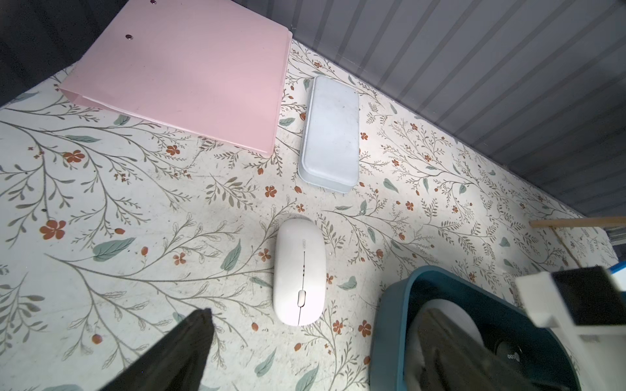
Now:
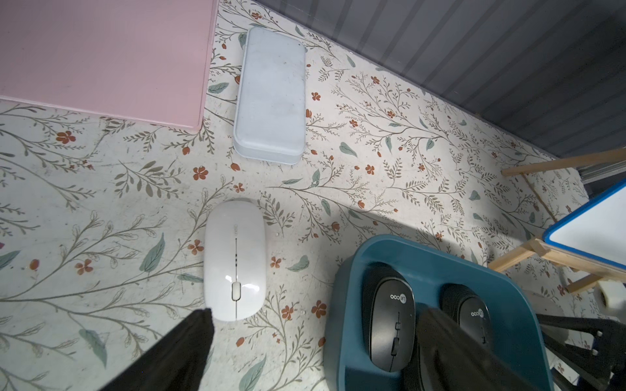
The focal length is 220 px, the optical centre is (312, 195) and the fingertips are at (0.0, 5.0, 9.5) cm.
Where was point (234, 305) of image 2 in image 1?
[298, 310]
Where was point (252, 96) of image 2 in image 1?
[317, 132]
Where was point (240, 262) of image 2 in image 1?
[306, 273]
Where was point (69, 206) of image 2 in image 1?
[172, 206]
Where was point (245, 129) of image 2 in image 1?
[311, 159]
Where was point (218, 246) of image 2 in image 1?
[288, 256]
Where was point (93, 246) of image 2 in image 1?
[187, 242]
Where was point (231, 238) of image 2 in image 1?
[300, 250]
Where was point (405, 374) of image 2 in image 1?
out of view
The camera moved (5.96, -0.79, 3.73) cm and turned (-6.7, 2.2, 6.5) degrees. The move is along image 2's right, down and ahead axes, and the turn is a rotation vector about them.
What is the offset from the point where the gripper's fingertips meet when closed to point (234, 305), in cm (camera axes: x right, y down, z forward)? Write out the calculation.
In image 1: (298, 310)
Lens distortion: small
Corrected for the turn = (298, 310) rotated by (6.7, -2.2, -6.5) degrees = (302, 280)
Shift in x = 302 - 234 = 68 px
Pixels from centre = 302 - 312 = -10 px
Depth = (focal length * move right - pixels from centre * move ahead) / shift = (220 * 5.96 - (-10) * 3.73) / 68 = (1311.2 - (-37.3)) / 68 = 1348.5 / 68 = 19.8 cm
Right of the camera ≈ -7.1 cm
Down from the camera ≈ 9.3 cm
From the fingertips = (right, down, depth) - fingertips = (-7.1, 9.3, 19.8) - (0.0, 5.0, 9.5) = (-7.1, 4.3, 10.3) cm
Is that point where the fingertips would close? no
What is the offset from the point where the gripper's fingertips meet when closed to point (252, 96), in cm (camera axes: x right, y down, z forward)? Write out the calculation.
In image 1: (317, 132)
Lens distortion: small
Corrected for the turn = (317, 132) rotated by (6.7, -2.2, -6.5) degrees = (300, 103)
Shift in x = 300 - 252 = 48 px
Pixels from centre = 300 - 312 = -12 px
Depth = (focal length * move right - pixels from centre * move ahead) / shift = (220 * 5.96 - (-12) * 3.73) / 48 = (1311.2 - (-44.76)) / 48 = 1355.96 / 48 = 28.2 cm
Right of the camera ≈ -7.7 cm
Down from the camera ≈ -11.9 cm
From the fingertips = (right, down, depth) - fingertips = (-7.7, -11.9, 28.2) - (0.0, 5.0, 9.5) = (-7.7, -16.9, 18.7) cm
Is that point where the fingertips would close? no
